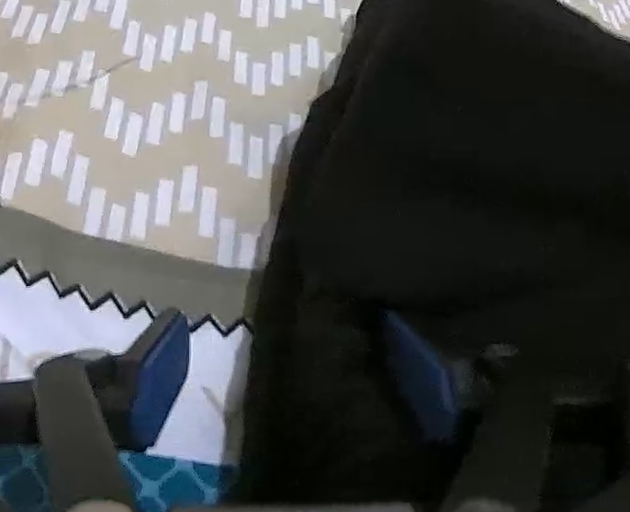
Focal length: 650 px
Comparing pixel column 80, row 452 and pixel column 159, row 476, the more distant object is pixel column 159, row 476.
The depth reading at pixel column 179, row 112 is 0.209 metres.
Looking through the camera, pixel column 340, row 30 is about 0.247 metres away.
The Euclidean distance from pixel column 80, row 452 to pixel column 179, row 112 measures 0.154 metres.
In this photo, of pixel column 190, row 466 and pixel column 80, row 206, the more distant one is pixel column 80, row 206.
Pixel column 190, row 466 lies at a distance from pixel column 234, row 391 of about 0.025 metres.
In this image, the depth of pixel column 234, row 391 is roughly 0.174 metres.
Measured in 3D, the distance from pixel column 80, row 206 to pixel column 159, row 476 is 0.081 metres.
